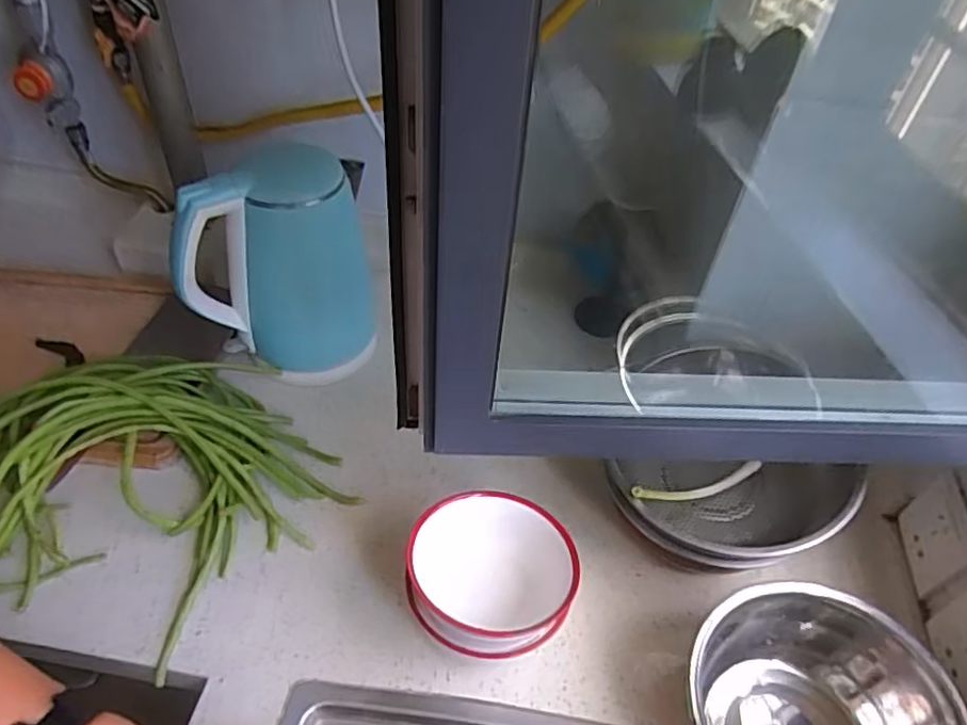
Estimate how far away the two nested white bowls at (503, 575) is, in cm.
55.7
